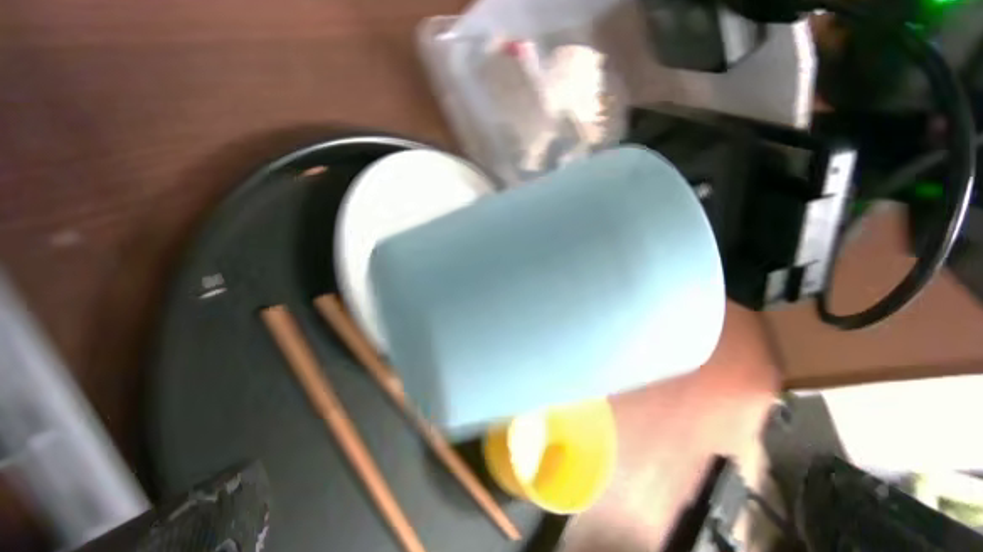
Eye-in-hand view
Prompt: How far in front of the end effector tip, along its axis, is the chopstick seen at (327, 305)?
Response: About 0.25 m along the axis.

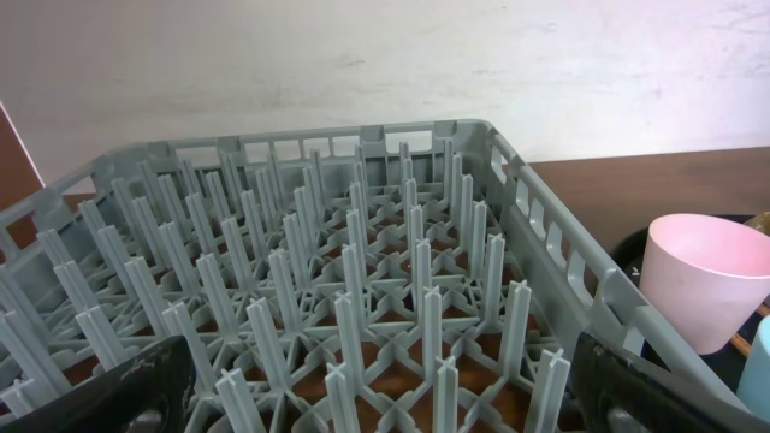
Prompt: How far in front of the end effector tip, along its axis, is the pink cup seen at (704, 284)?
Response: About 0.13 m along the axis.

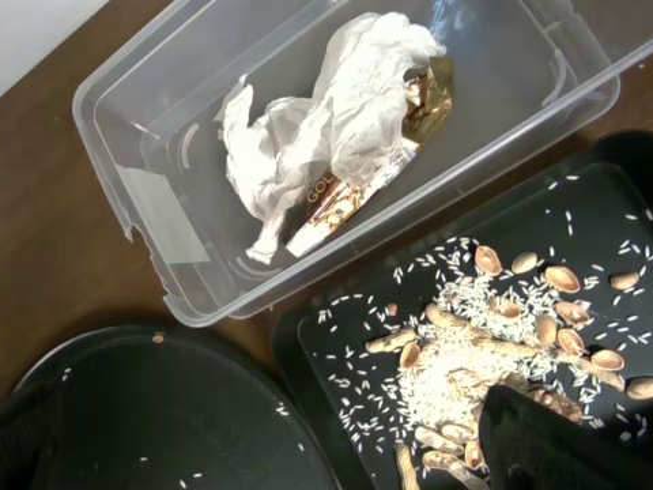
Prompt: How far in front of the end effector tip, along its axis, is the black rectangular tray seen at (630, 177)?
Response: About 0.20 m along the axis.

